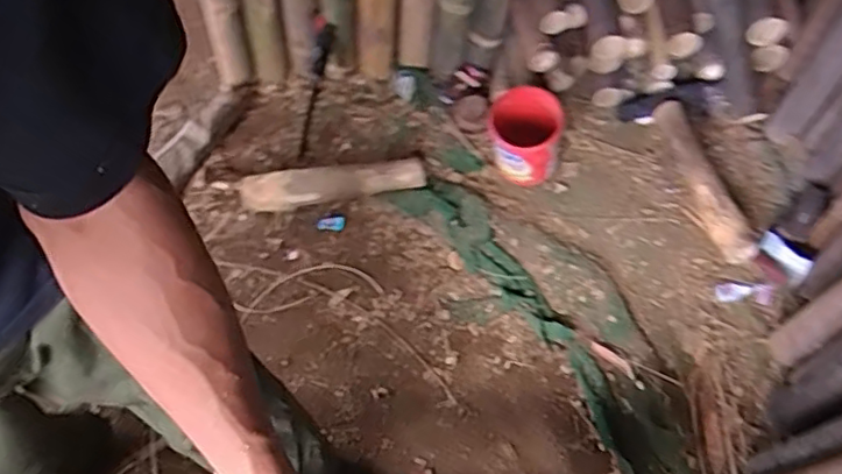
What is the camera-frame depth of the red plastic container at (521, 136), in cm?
141.2
